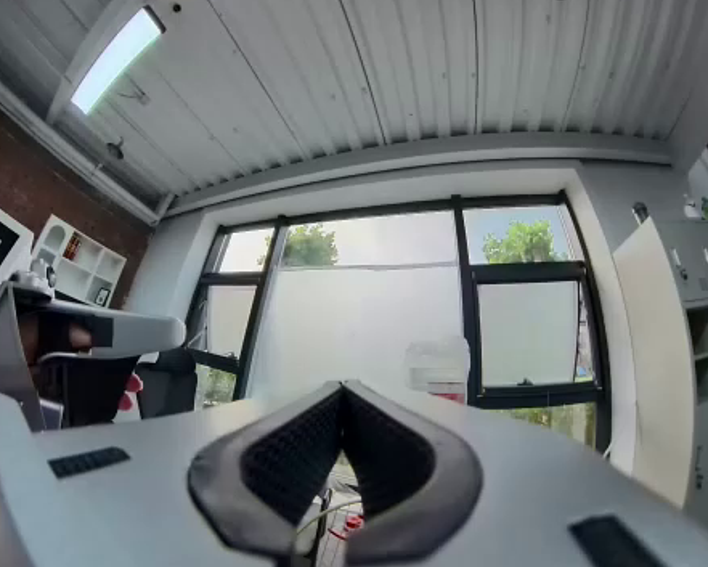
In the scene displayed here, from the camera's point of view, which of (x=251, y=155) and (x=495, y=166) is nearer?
(x=495, y=166)

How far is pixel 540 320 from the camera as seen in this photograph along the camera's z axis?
4.405 ft

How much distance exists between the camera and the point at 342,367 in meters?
1.597

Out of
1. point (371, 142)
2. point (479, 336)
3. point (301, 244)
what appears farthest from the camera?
point (301, 244)

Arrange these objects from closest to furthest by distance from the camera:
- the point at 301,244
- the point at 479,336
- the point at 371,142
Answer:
the point at 479,336 → the point at 371,142 → the point at 301,244

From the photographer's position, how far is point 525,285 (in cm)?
142.6

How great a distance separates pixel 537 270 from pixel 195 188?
3.227 meters

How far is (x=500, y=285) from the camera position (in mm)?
1475

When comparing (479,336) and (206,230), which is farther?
(206,230)

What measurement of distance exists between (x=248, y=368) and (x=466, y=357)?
1.517m

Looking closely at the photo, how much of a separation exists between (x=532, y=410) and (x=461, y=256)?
106.2cm

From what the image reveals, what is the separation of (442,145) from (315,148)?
3.206 ft

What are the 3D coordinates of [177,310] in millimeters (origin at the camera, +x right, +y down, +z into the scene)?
(-1646, 280, 1955)

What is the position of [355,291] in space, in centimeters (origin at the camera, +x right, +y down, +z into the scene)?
(1.3, 5.9, 175.7)

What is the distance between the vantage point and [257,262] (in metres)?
2.126

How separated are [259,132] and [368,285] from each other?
57.75 inches

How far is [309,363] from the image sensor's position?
1.666 meters

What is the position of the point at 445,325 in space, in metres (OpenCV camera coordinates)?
(0.583, 0.270, 1.501)

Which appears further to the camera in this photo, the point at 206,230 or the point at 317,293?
the point at 206,230

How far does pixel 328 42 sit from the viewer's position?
996 mm

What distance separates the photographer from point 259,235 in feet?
7.383

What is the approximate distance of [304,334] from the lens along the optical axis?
1755 millimetres

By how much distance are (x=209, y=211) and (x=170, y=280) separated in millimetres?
798
